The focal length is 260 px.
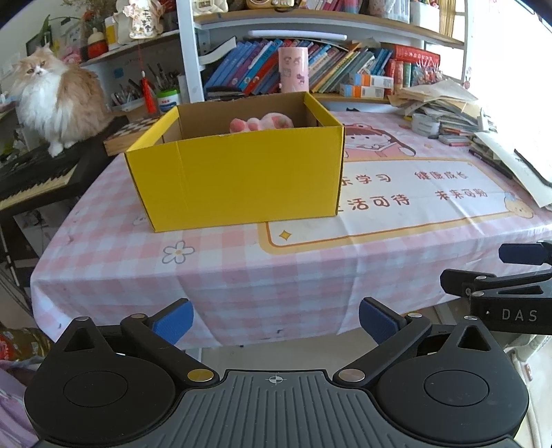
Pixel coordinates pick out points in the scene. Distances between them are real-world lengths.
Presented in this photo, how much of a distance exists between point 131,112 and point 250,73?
0.43 metres

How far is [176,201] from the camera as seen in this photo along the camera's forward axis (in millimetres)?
280

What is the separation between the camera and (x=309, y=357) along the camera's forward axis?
880 mm

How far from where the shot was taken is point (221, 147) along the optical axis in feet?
0.79

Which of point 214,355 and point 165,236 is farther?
point 214,355

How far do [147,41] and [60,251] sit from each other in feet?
2.27

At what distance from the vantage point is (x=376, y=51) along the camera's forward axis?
2.211ft

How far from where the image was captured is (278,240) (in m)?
0.29

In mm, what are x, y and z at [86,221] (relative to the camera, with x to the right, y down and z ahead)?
(-319, -27, 344)

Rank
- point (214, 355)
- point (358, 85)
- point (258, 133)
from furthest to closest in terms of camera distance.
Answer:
point (214, 355), point (358, 85), point (258, 133)

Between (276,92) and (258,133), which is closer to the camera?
(258,133)

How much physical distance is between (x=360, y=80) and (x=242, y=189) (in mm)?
670

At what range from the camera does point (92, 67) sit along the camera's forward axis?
1.927 ft

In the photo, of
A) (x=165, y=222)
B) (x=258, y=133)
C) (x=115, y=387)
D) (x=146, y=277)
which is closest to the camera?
(x=115, y=387)

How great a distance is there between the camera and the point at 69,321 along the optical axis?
1.045 feet

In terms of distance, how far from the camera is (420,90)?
24.04 inches

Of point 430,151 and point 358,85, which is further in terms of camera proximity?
point 358,85

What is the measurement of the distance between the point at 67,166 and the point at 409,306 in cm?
84.9

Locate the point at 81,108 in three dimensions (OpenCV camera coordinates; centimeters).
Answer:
(-55.3, -36.5, 50.3)

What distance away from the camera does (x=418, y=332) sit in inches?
2.94

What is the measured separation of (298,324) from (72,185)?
1.896 feet

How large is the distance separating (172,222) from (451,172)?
0.50 m

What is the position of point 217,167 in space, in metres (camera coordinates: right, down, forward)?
(-0.062, -0.073, 0.257)
